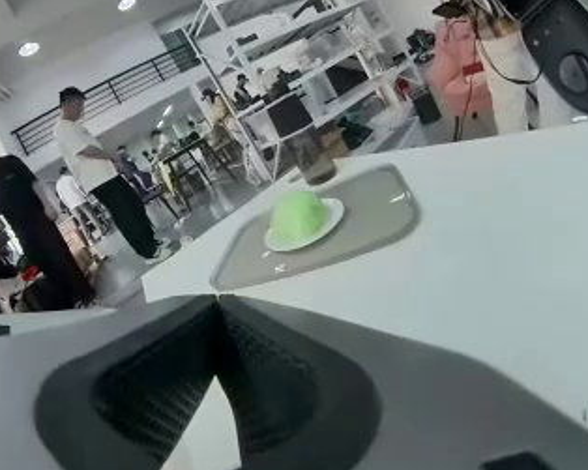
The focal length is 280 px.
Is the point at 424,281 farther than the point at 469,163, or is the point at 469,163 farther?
the point at 469,163

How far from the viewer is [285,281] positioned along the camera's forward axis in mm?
434

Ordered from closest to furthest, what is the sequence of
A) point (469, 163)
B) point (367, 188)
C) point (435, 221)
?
point (435, 221) → point (469, 163) → point (367, 188)

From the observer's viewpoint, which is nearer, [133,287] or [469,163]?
[469,163]

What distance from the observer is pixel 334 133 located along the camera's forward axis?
2397 millimetres

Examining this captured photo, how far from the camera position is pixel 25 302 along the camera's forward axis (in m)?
1.731

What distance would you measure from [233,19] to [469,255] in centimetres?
275.6

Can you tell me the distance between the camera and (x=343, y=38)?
2358 mm

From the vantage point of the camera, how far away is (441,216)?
38.1 centimetres

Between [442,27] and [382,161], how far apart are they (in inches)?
88.40

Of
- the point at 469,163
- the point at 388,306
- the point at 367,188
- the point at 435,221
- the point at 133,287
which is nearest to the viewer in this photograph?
the point at 388,306

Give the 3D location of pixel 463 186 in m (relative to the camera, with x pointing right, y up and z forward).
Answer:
(0.249, 0.059, 0.402)

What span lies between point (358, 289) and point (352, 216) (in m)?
0.164

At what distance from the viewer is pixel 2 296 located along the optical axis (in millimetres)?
1927

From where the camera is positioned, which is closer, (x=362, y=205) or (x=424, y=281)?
(x=424, y=281)

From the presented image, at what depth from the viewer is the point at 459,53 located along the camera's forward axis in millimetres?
1869

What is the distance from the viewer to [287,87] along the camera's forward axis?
1.932 feet

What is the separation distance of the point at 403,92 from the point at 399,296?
3.552 meters

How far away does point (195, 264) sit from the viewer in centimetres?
63.2

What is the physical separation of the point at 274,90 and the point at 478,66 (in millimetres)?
2045

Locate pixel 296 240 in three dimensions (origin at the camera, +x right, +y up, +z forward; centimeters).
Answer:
(0.5, -1.0, 49.8)

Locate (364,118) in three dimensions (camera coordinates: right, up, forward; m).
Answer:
(0.854, 1.286, 3.121)

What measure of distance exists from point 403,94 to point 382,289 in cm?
356.9
